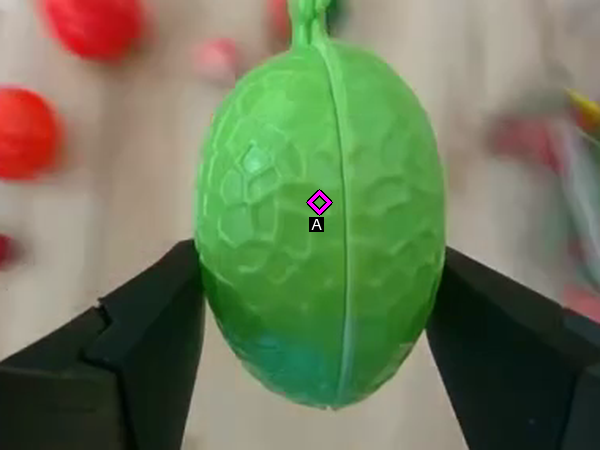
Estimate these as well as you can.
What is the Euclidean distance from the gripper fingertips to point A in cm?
3.5 centimeters
